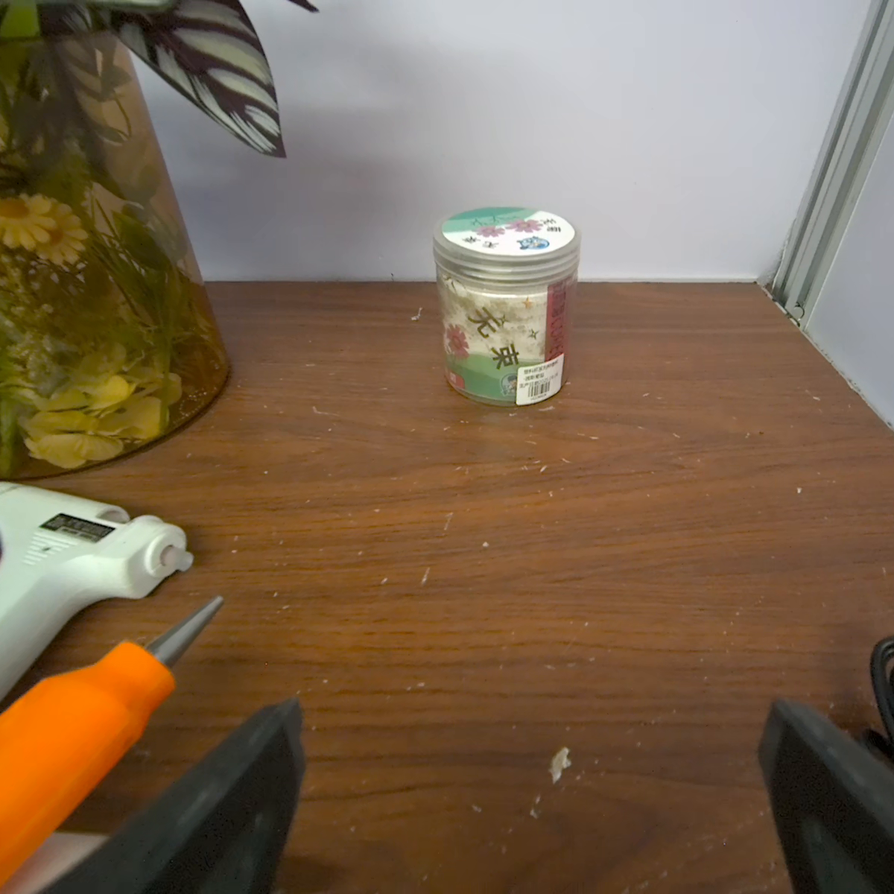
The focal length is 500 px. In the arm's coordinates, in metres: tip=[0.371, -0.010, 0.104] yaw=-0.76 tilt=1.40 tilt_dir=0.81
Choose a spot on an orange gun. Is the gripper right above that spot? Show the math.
Orange gun: pixel (7, 766)
Going straight down, the gripper lands at: (533, 891)
Gap right in the image ~ -0.126 m
Gap up in the image ~ 0.008 m
Image right, in the arm's axes = (cos(yaw), sin(yaw)) = (cos(-0.76), sin(-0.76)) = (0.725, -0.689)
Image up, in the arm's axes = (-sin(yaw), cos(yaw)) = (0.689, 0.725)
Move = gap right * image right + gap up * image up = -0.126 * (0.725, -0.689) + 0.008 * (0.689, 0.725) = (-0.086, 0.093) m
Goal = tip + move = (0.371, -0.010) + (-0.086, 0.093) = (0.285, 0.083) m
Distance to move = sqrt((-0.086)**2 + 0.093**2) = 0.127 m
Lined up (within 0.02 m)? 0.127 >= 0.02, so no
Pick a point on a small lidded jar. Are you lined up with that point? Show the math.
Small lidded jar: pixel (505, 311)
Going straight down, the gripper lands at: (533, 891)
Gap right in the image ~ -0.011 m
Gap up in the image ~ 0.221 m
Image right, in the arm's axes = (cos(yaw), sin(yaw)) = (cos(-0.76), sin(-0.76)) = (0.725, -0.689)
Image up, in the arm's axes = (-sin(yaw), cos(yaw)) = (0.689, 0.725)
Move = gap right * image right + gap up * image up = -0.011 * (0.725, -0.689) + 0.221 * (0.689, 0.725) = (0.144, 0.168) m
Goal = tip + move = (0.371, -0.010) + (0.144, 0.168) = (0.515, 0.158) m
Distance to move = sqrt(0.144**2 + 0.168**2) = 0.221 m
Lined up (within 0.02 m)? 0.221 >= 0.02, so no
